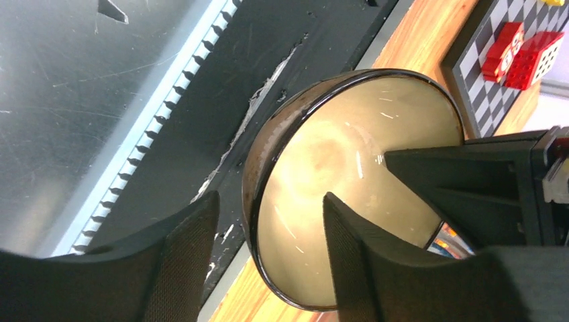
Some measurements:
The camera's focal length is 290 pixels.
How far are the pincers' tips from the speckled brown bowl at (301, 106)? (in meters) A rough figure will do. 0.05 meters.
